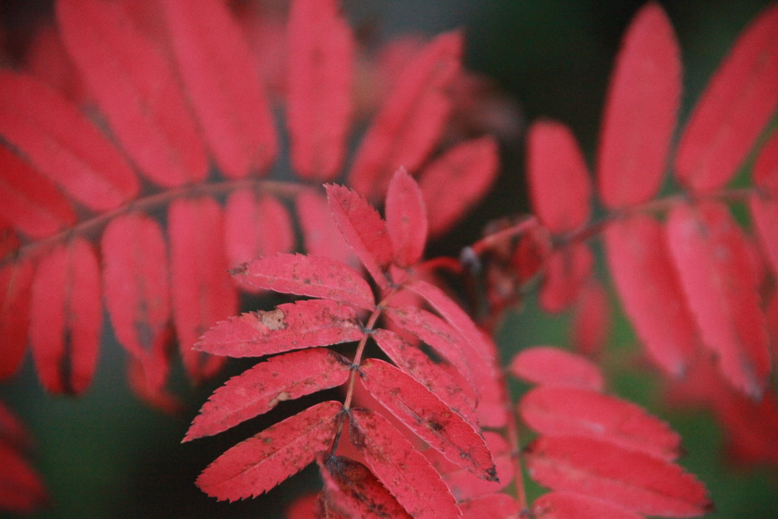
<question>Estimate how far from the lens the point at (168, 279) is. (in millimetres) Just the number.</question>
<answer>135</answer>
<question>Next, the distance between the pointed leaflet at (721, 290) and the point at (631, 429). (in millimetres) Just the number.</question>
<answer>44</answer>
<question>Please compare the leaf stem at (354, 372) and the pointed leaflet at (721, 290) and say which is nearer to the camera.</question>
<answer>leaf stem</answer>
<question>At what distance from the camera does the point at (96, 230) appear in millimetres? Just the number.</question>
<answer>134</answer>
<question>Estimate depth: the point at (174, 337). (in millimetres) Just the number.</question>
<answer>132</answer>
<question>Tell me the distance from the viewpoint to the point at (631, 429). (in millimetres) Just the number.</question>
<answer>129</answer>
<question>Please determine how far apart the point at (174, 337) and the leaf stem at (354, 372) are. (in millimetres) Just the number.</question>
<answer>53</answer>
